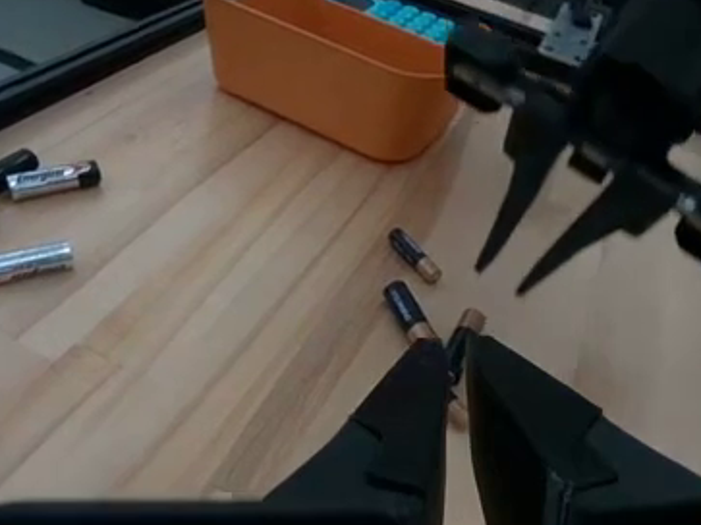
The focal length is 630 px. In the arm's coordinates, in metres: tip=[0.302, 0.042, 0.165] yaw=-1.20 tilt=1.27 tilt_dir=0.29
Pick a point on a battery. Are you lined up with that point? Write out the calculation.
Battery: pixel (2, 269)
Going straight down, the gripper lands: below the image
Error right in the image ≈ -0.168 m
Error up in the image ≈ 0.163 m
Image right, in the arm's axes = (cos(yaw), sin(yaw)) = (cos(-1.20), sin(-1.20)) = (0.362, -0.932)
Image up, in the arm's axes = (-sin(yaw), cos(yaw)) = (0.932, 0.362)
Move = error right · image right + error up · image up = -0.168 · (0.362, -0.932) + 0.163 · (0.932, 0.362) = (0.091, 0.216) m
Goal = tip + move = (0.302, 0.042) + (0.091, 0.216) = (0.393, 0.258) m
Distance to move = √(0.091² + 0.216²) = 0.234 m
Lined up (within 0.02 m)? 0.234 ≥ 0.02, so no
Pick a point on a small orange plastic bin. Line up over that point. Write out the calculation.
Small orange plastic bin: pixel (315, 60)
Going straight down, the gripper lands: below the image
Error right in the image ≈ -0.042 m
Error up in the image ≈ 0.346 m
Image right, in the arm's axes = (cos(yaw), sin(yaw)) = (cos(-1.20), sin(-1.20)) = (0.362, -0.932)
Image up, in the arm's axes = (-sin(yaw), cos(yaw)) = (0.932, 0.362)
Move = error right · image right + error up · image up = -0.042 · (0.362, -0.932) + 0.346 · (0.932, 0.362) = (0.307, 0.164) m
Goal = tip + move = (0.302, 0.042) + (0.307, 0.164) = (0.609, 0.206) m
Distance to move = √(0.307² + 0.164²) = 0.348 m
Lined up before moving (within 0.02 m)? 0.348 ≥ 0.02, so no
